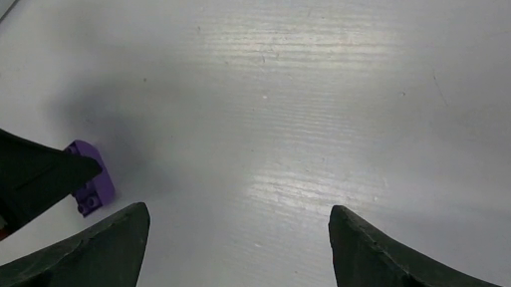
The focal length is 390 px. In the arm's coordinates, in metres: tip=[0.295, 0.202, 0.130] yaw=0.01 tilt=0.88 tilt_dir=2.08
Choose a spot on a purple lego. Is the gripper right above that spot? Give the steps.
Purple lego: pixel (96, 194)
Spot straight below the gripper: (335, 174)
Gap right in the picture ≈ -0.201 m
Gap up in the picture ≈ -0.029 m
Picture right, in the arm's axes = (cos(yaw), sin(yaw)) = (cos(0.01), sin(0.01)) = (1.000, 0.010)
Picture up, in the arm's axes = (-sin(yaw), cos(yaw)) = (-0.010, 1.000)
Move = gap right · picture right + gap up · picture up = -0.201 · (1.000, 0.010) + (-0.029) · (-0.010, 1.000) = (-0.201, -0.031) m
New position = tip + move = (0.295, 0.202) + (-0.201, -0.031) = (0.094, 0.171) m
Distance to move = √((-0.201)² + (-0.031)²) = 0.203 m
Lined up (within 0.02 m)? 0.203 ≥ 0.02, so no
